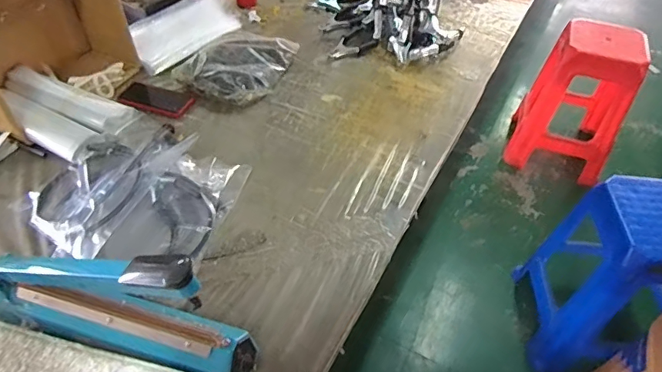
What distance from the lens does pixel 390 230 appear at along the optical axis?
2.750 feet

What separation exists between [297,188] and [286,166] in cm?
6.6

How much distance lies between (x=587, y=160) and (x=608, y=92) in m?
0.378

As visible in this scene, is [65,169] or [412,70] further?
[412,70]

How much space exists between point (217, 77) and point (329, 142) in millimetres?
312

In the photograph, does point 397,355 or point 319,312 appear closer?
point 319,312

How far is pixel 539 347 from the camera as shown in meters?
1.435

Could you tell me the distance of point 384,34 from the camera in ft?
4.166

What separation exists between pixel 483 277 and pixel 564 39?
1.029m

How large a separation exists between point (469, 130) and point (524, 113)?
0.316 meters

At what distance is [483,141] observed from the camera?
7.339 ft

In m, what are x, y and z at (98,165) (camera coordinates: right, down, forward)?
(-0.442, -0.039, 0.888)

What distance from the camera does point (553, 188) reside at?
6.864 ft

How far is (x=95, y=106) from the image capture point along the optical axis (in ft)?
3.280

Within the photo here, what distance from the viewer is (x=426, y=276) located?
1614 mm

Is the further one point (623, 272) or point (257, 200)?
point (623, 272)

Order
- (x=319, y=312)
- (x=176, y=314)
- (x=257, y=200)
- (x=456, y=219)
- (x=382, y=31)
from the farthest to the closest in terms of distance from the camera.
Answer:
1. (x=456, y=219)
2. (x=382, y=31)
3. (x=257, y=200)
4. (x=319, y=312)
5. (x=176, y=314)

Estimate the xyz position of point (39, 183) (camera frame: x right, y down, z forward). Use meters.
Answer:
(-0.550, -0.004, 0.877)

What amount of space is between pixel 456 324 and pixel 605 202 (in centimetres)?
59.3

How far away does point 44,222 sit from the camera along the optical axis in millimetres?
805

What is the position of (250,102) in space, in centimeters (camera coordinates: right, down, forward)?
(-18.4, -18.9, 107.3)

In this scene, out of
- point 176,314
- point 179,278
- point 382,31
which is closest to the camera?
point 179,278

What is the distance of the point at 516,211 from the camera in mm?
1879
